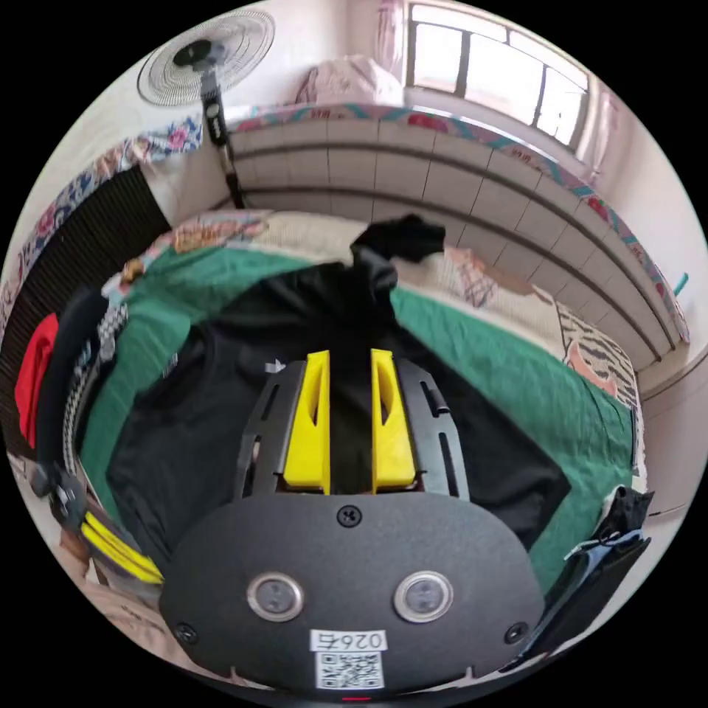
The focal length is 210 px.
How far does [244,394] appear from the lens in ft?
1.168

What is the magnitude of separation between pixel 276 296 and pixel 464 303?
0.462 m

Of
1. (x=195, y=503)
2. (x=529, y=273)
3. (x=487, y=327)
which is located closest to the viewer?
(x=195, y=503)

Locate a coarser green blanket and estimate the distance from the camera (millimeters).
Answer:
[501, 369], 374 millimeters

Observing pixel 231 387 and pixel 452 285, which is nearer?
pixel 231 387

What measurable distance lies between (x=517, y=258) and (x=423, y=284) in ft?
3.324

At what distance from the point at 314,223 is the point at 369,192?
0.603 metres

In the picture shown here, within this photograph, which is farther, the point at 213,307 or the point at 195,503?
the point at 213,307

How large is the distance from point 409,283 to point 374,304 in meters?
0.176

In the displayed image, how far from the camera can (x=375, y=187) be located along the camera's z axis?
2.977ft

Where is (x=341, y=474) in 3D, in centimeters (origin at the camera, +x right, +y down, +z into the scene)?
(-1.7, 17.8, 29.8)

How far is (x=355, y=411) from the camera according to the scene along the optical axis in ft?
1.117

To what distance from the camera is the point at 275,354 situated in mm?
389

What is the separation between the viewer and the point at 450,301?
0.470m

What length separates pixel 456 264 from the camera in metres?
0.538

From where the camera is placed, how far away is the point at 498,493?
26.5cm

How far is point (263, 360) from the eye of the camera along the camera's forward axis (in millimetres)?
385

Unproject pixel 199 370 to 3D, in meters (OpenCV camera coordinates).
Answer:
(-0.332, 0.019, 0.374)
